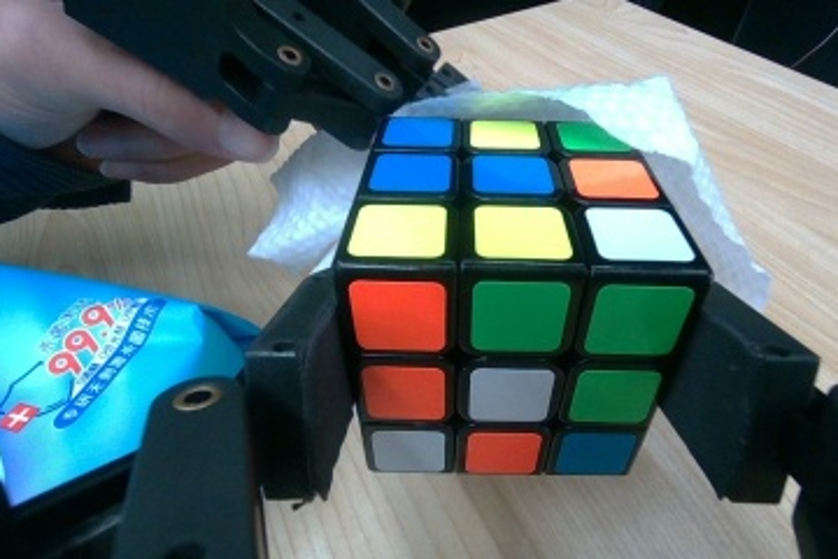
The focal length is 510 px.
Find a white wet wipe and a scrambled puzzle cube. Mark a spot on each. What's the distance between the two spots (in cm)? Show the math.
White wet wipe: at (645, 119), depth: about 9.6 cm
Scrambled puzzle cube: at (515, 306), depth: about 7.8 cm
Difference in the image plane: about 4.4 cm
Depth difference = 9.6 - 7.8 = 1.8 cm
Distance = sqrt(difference in the image plane^2 + depth difference^2) = sqrt(4.4^2 + 1.8^2) = 4.8 cm
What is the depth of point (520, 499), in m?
0.166
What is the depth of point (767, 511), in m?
0.160
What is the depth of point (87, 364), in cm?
13.1
